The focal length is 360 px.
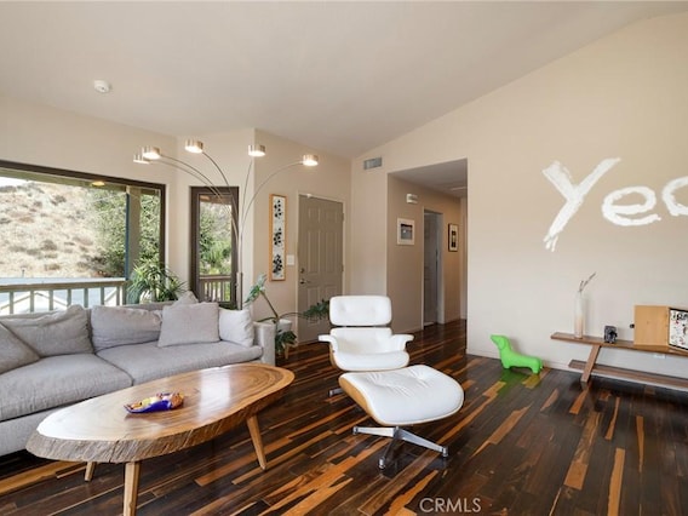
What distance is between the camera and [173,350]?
9.34 feet

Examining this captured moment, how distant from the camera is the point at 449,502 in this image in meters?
1.78

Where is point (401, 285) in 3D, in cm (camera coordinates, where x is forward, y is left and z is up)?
(566, -89, -43)

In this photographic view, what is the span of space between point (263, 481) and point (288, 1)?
309 centimetres

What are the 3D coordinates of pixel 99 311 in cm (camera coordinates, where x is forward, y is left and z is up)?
(288, 205, -45)

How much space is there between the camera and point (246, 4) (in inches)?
97.5

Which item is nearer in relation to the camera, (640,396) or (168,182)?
(640,396)

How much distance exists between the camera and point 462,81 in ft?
13.2

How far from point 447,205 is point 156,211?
505 cm

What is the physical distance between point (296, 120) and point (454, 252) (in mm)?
4250

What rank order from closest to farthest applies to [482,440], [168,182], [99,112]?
[482,440], [99,112], [168,182]

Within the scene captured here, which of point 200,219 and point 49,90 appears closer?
point 49,90

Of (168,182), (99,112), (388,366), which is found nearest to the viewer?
(388,366)

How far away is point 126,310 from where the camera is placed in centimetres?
303

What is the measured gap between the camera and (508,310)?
435 centimetres

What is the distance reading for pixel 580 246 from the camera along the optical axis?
3894mm

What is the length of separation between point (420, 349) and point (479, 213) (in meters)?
1.90

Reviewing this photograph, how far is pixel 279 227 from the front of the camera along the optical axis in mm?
4607

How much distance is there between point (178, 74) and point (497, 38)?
2918 millimetres

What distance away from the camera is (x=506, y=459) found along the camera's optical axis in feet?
7.11

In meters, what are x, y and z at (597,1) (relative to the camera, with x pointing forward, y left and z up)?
(3.16, -2.16, 2.20)

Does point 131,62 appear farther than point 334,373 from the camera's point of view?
No

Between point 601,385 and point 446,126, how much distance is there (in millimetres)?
3394
